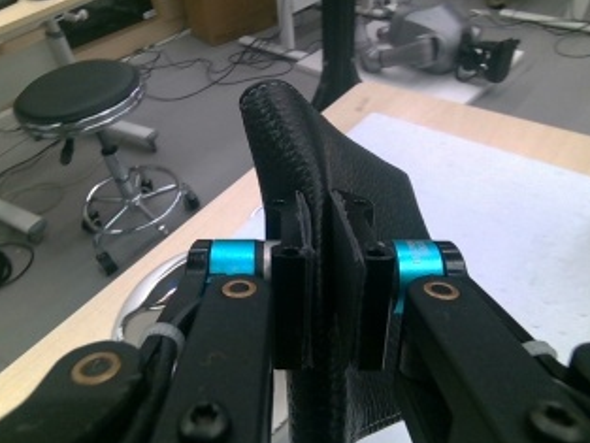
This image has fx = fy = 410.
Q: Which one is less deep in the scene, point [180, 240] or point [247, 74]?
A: That would be point [180, 240].
